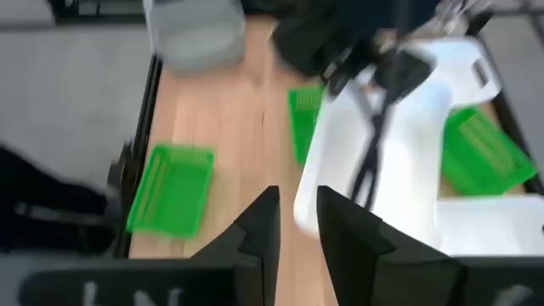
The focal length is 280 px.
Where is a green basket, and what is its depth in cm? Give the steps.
Pixel: (171, 199)
Endpoints: (162, 233), (179, 146)
Size in the image = √((179 − 162)² + (233 − 146)²) = 89 px
Real size ≈ 15.8 cm
Depth = focal length × real size ÷ size in the image = 280 × 15.8 ÷ 89 = 49.7 cm
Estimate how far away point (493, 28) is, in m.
1.735
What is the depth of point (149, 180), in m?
0.489
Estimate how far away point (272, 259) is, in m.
0.081
